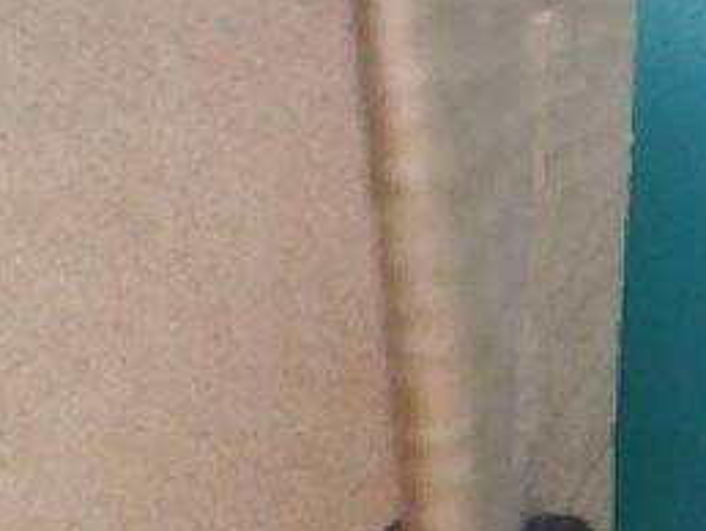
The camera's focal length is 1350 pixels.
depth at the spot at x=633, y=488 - 28.3 cm.
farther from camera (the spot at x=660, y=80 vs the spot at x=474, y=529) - The spot at x=660, y=80.
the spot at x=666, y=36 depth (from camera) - 27.8 cm.
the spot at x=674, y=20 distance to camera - 27.8 cm.
